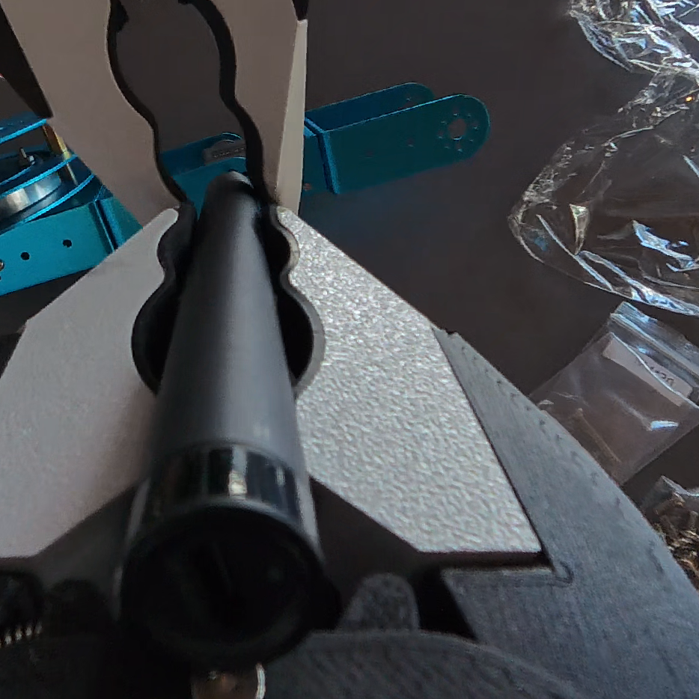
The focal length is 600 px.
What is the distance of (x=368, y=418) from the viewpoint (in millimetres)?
84

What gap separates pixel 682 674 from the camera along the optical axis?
0.066 metres

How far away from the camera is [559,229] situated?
0.891 feet

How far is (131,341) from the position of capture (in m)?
0.089

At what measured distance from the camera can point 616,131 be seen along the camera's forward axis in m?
0.272

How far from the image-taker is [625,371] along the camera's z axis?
253 millimetres

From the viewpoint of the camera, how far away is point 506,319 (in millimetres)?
261

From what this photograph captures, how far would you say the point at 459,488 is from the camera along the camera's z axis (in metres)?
0.077

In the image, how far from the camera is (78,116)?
135 mm
